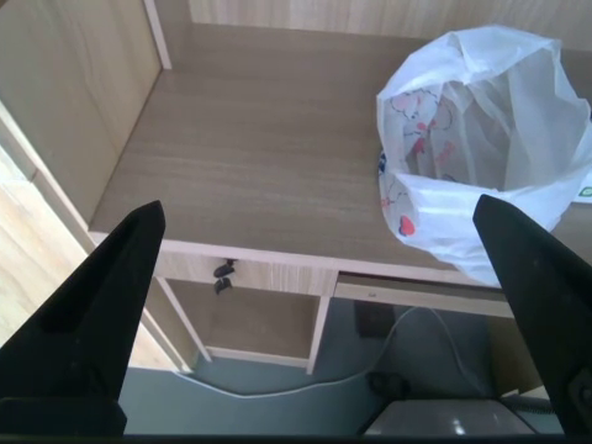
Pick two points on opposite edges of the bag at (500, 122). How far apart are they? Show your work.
Real size: about 29.1 cm
Opposite edges: (392, 231), (560, 63)
Size in pixels = sqrt((560 - 392)^2 + (231 - 63)^2) = 238 px
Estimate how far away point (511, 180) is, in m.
0.53
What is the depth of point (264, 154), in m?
0.58
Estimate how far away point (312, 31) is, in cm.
75.0
